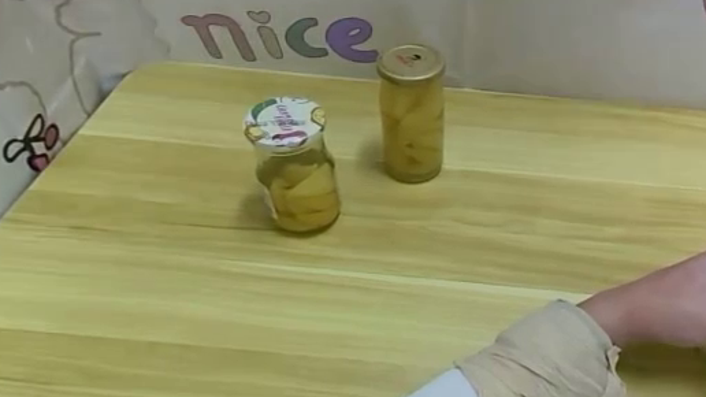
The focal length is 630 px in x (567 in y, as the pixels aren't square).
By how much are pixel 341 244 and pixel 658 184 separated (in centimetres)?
30.2

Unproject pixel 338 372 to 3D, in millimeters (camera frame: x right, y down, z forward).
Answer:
(-8, 138, 486)

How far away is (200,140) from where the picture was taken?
66.8cm

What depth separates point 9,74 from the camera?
59.5cm

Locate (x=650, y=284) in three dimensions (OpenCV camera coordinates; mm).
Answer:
(200, 67, 408)

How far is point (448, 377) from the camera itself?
0.395 meters

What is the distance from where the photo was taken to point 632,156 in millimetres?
589

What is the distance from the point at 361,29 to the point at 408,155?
6.86 inches

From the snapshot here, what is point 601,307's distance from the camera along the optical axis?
413mm

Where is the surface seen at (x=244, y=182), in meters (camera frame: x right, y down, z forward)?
(-0.098, -0.019, 0.632)

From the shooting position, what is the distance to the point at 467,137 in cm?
62.2

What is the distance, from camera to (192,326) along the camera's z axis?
1.693 feet

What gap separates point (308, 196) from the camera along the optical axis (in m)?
0.537

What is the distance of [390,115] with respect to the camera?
545 millimetres
